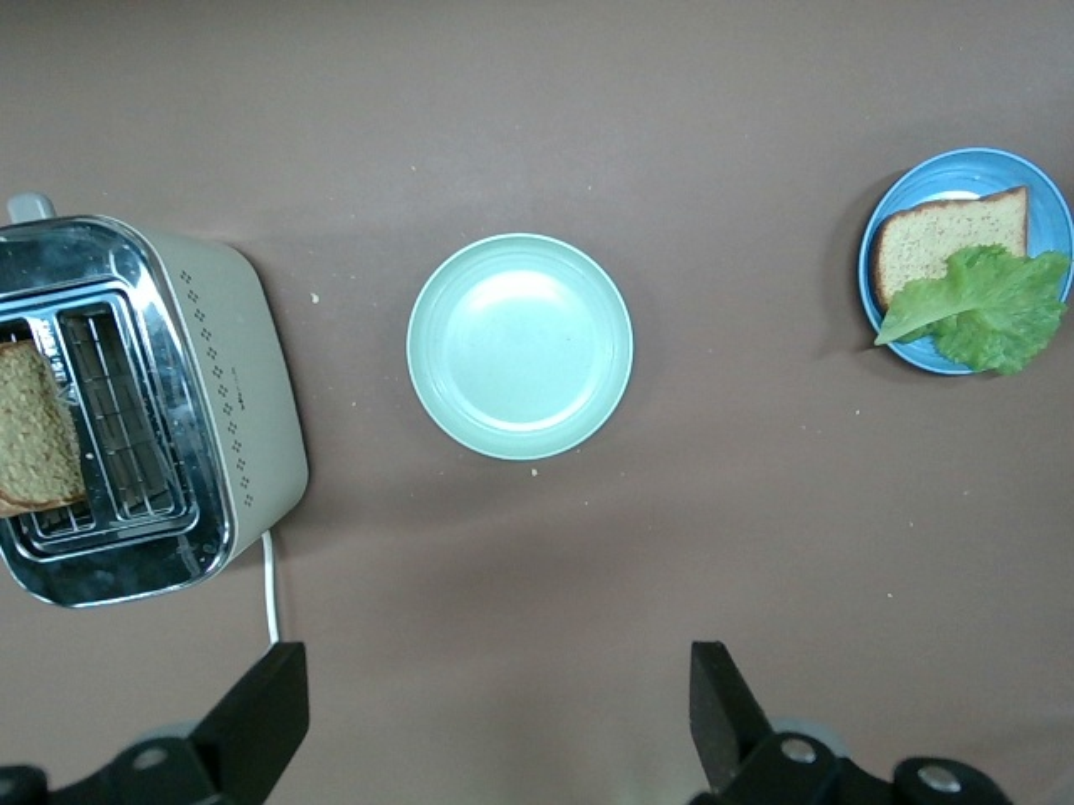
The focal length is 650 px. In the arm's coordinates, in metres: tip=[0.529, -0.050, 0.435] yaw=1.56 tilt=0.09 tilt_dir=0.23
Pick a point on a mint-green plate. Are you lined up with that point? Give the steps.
Mint-green plate: at (521, 339)
Where the gripper would land: (520, 394)
Gap right in the image ≈ 0.001 m
Gap up in the image ≈ 0.050 m
Image right, in the arm's axes = (cos(yaw), sin(yaw)) = (cos(1.56), sin(1.56)) = (0.011, 1.000)
Image up, in the arm's axes = (-sin(yaw), cos(yaw)) = (-1.000, 0.011)
Move = gap right * image right + gap up * image up = 0.001 * (0.011, 1.000) + 0.050 * (-1.000, 0.011) = (-0.050, 0.002) m
Target = tip + move = (0.529, -0.050) + (-0.050, 0.002) = (0.479, -0.048) m
Distance to move = sqrt((-0.050)^2 + 0.002^2) = 0.050 m
Lined up (within 0.02 m)? 0.050 >= 0.02, so no
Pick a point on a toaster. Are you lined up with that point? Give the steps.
Toaster: at (151, 322)
Where the gripper would land: (520, 394)
Gap right in the image ≈ -0.226 m
Gap up in the image ≈ 0.077 m
Image right, in the arm's axes = (cos(yaw), sin(yaw)) = (cos(1.56), sin(1.56)) = (0.011, 1.000)
Image up, in the arm's axes = (-sin(yaw), cos(yaw)) = (-1.000, 0.011)
Move = gap right * image right + gap up * image up = -0.226 * (0.011, 1.000) + 0.077 * (-1.000, 0.011) = (-0.079, -0.225) m
Target = tip + move = (0.529, -0.050) + (-0.079, -0.225) = (0.450, -0.275) m
Distance to move = sqrt((-0.079)^2 + (-0.225)^2) = 0.238 m
Lined up (within 0.02 m)? 0.238 >= 0.02, so no
